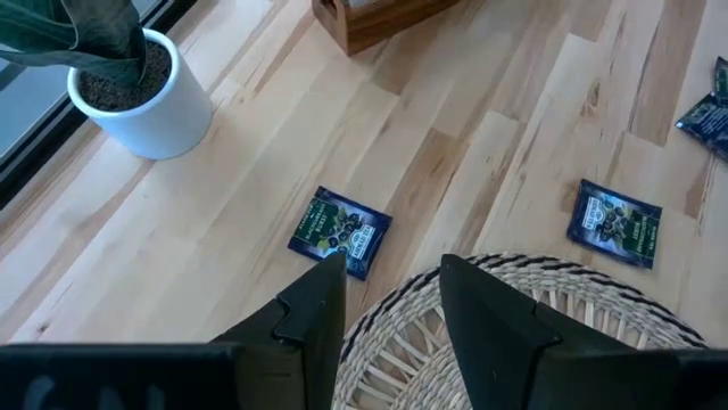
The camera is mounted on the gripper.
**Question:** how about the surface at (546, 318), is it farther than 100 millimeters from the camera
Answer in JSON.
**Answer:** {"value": false}

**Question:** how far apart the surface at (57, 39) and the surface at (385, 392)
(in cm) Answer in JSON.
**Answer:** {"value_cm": 33.5}

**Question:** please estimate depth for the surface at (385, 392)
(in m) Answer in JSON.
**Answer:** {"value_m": 0.290}

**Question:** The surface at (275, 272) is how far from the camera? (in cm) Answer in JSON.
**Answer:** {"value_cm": 32.7}

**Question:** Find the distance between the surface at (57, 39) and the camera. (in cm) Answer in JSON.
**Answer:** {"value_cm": 23.3}

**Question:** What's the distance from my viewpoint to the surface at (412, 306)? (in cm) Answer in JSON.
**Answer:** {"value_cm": 31.1}

